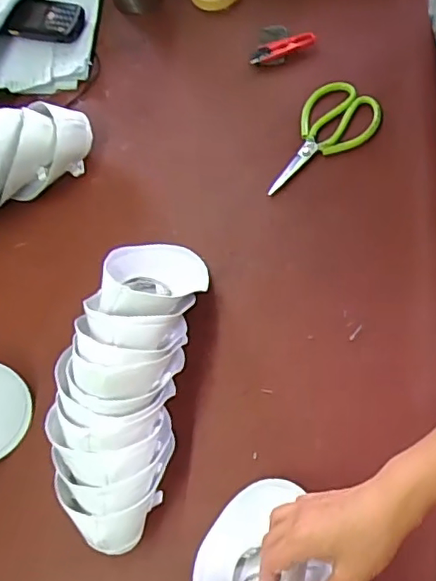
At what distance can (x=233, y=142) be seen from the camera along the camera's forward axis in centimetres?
77.7

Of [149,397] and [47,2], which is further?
[47,2]

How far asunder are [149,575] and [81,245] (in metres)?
0.41

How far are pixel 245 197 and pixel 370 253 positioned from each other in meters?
0.18

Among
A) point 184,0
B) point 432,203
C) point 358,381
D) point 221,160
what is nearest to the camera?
point 358,381

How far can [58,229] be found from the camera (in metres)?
0.78

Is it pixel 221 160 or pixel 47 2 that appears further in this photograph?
pixel 47 2

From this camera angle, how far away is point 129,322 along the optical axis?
0.59 meters

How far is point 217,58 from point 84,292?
396 mm

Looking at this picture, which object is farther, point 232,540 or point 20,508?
point 20,508

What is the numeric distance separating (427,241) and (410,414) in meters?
0.22

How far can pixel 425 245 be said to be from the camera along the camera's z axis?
68.2 centimetres

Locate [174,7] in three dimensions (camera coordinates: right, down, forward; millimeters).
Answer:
(-68, -448, 884)

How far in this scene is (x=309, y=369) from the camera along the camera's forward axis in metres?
0.64

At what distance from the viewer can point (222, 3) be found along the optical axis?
854 mm

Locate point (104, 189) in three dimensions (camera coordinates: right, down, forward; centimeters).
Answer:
(-15.4, -13.9, 78.0)

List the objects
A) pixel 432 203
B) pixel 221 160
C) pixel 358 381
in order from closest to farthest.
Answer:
pixel 358 381 < pixel 432 203 < pixel 221 160

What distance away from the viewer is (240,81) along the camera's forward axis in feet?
2.66

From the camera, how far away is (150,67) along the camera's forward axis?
0.85 m

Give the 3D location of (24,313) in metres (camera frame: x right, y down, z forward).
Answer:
(-0.244, 0.029, 0.731)

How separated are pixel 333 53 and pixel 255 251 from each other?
307 millimetres

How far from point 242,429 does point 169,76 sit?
526 millimetres

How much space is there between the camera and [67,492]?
0.58 metres
